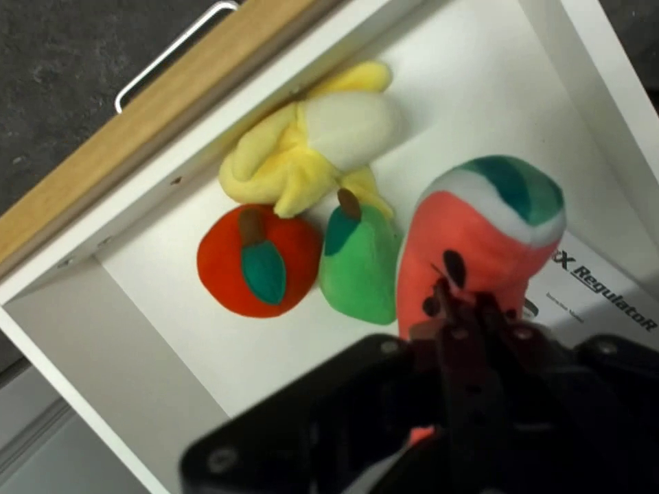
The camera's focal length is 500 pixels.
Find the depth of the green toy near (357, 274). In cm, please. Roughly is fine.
32 cm.

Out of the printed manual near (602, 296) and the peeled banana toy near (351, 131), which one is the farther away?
The printed manual.

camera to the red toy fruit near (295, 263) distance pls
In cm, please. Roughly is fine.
33 cm.

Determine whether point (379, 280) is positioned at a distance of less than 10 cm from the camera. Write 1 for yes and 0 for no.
0

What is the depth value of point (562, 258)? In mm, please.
340 mm.

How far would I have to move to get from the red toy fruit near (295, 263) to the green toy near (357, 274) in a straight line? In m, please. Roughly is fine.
0.04 m.

